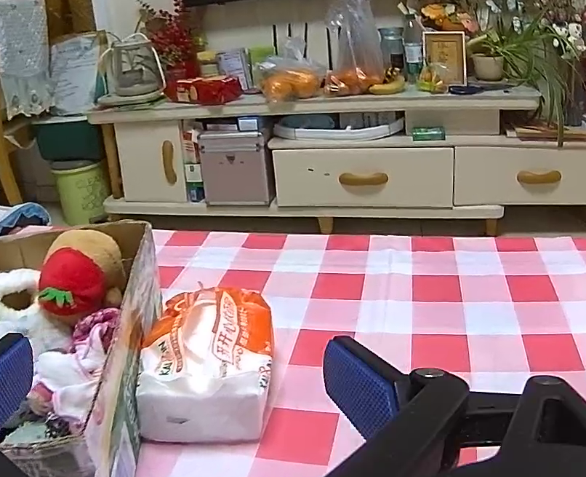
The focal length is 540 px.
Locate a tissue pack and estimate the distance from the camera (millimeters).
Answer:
(205,367), 395 millimeters

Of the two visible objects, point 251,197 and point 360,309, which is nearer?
point 360,309

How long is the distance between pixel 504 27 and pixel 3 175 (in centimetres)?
177.7

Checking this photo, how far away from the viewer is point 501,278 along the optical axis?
59.2 cm

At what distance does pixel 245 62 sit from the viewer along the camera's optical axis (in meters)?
1.700

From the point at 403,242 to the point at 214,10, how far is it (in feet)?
4.586

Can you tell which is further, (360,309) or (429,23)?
(429,23)

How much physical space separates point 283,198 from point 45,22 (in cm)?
115.4

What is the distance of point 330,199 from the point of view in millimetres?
1652

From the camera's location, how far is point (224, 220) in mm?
1804

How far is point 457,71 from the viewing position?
154.3 cm

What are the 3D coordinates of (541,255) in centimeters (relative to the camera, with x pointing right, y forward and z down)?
(31.5, 63.2, 2.4)

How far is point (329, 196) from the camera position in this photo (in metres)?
1.649

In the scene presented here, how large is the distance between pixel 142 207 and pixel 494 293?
144.5cm

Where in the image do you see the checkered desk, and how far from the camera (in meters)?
(500, 305), 0.547 meters

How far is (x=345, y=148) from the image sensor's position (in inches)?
62.36

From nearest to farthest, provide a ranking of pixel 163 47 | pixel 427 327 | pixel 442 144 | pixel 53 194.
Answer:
pixel 427 327, pixel 442 144, pixel 163 47, pixel 53 194

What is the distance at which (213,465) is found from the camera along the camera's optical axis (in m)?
0.381

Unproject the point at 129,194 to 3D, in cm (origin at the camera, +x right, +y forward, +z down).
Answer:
(-56.1, 181.1, -15.1)
